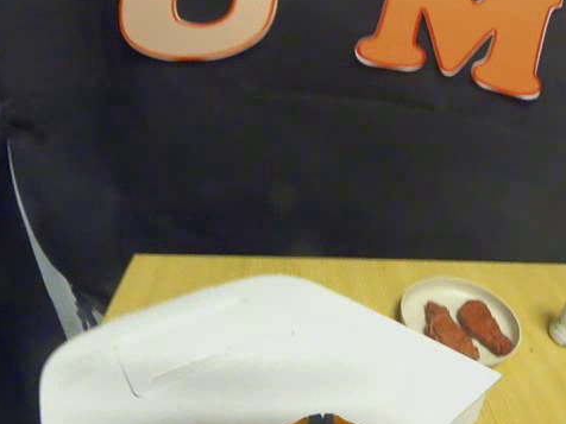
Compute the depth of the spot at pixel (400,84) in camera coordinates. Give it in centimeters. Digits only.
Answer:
58.8
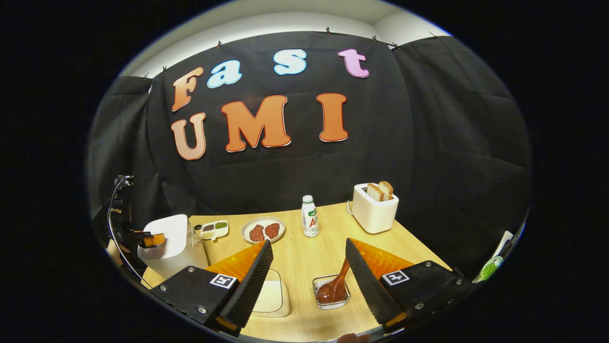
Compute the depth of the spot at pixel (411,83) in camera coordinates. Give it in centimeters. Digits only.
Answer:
67.0
